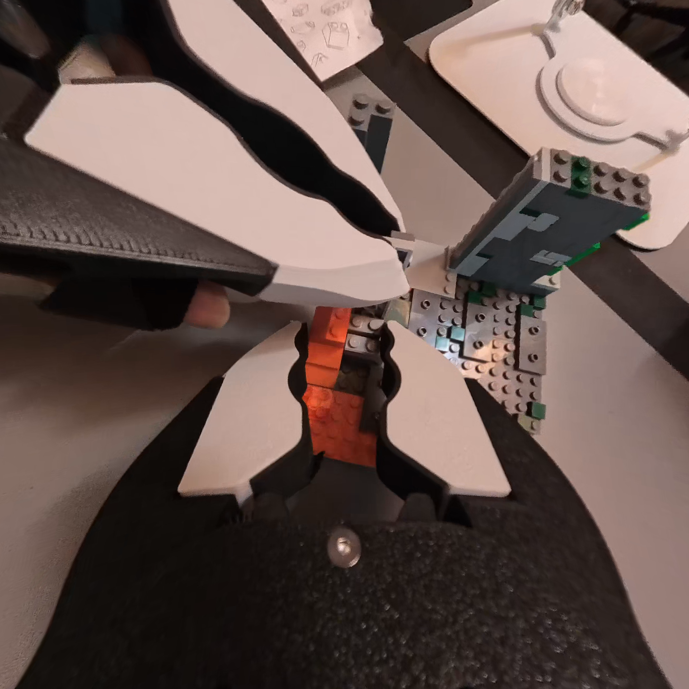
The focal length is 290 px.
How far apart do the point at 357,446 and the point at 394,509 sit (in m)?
0.036

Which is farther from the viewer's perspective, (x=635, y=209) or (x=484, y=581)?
(x=635, y=209)

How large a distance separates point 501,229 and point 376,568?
0.450 ft

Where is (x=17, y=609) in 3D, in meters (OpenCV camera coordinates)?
(-0.130, 0.105, 0.115)

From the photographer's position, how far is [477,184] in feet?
0.643

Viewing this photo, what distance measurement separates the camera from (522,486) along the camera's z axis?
6.3cm

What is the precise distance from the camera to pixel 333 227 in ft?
0.244

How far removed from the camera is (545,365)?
0.519 ft

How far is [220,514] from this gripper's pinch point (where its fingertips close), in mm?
99

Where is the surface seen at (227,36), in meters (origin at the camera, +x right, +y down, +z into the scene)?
(-0.027, -0.072, 0.067)

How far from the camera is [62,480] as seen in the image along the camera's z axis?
0.127 metres

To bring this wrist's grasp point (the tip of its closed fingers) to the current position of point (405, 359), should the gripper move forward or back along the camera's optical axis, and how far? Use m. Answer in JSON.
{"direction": "back", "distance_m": 0.043}

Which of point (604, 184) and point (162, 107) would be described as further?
point (604, 184)

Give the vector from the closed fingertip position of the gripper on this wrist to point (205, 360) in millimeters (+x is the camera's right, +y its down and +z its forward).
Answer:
(-71, 17, 3)

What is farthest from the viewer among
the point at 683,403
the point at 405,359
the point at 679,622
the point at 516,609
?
the point at 683,403

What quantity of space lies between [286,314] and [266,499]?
11.1 centimetres

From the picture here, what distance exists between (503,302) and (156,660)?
0.189m

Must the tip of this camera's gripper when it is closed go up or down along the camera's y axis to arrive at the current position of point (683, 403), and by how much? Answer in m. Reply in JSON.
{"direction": "down", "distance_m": 0.044}

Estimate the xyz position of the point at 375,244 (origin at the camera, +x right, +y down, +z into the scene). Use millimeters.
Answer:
(9, -29, 83)

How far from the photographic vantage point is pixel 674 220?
0.204 metres

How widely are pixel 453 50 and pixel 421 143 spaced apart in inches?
3.68

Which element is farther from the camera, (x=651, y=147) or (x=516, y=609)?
(x=651, y=147)

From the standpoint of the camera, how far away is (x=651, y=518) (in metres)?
0.153

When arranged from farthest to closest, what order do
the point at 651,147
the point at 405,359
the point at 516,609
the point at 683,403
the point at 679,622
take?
the point at 651,147, the point at 683,403, the point at 679,622, the point at 405,359, the point at 516,609

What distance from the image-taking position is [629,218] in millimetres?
113

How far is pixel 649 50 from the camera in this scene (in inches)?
54.28

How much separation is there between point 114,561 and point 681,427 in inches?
10.41
